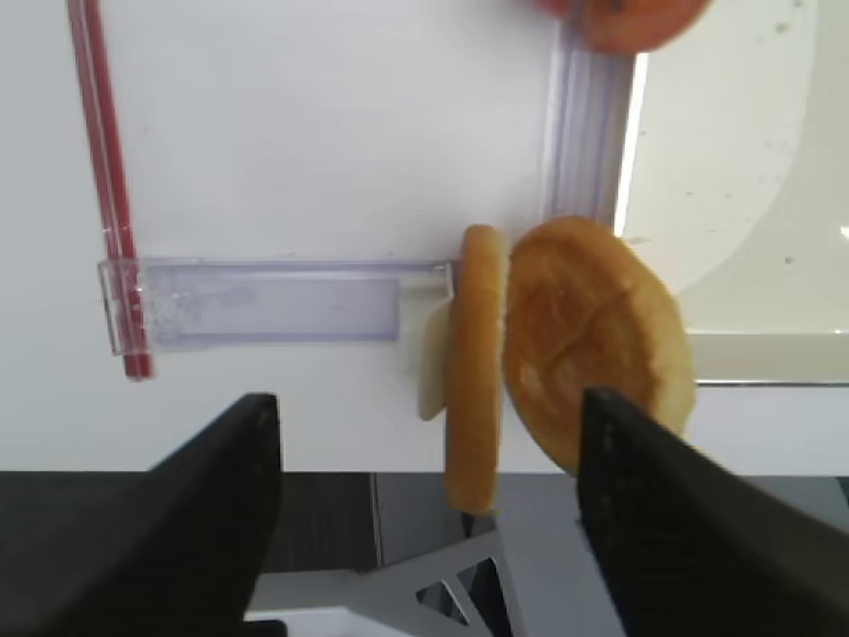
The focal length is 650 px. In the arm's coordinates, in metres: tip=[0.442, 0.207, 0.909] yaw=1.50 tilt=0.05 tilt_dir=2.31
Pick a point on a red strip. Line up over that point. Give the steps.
Red strip: pixel (113, 226)
Spot straight below the gripper: (412, 241)
Gap right in the picture: about -0.114 m
Gap up in the picture: about 0.006 m
Picture right, in the arm's axes = (cos(yaw), sin(yaw)) = (cos(1.50), sin(1.50)) = (0.071, 0.997)
Picture up, in the arm's axes = (-sin(yaw), cos(yaw)) = (-0.997, 0.071)
Move = gap right * picture right + gap up * picture up = -0.114 * (0.071, 0.997) + 0.006 * (-0.997, 0.071) = (-0.014, -0.113) m
Goal = tip + move = (0.442, 0.207) + (-0.014, -0.113) = (0.428, 0.094) m
Length of the move = sqrt((-0.014)^2 + (-0.113)^2) = 0.114 m
Lined up before the move (within 0.02 m)? 0.114 >= 0.02, so no
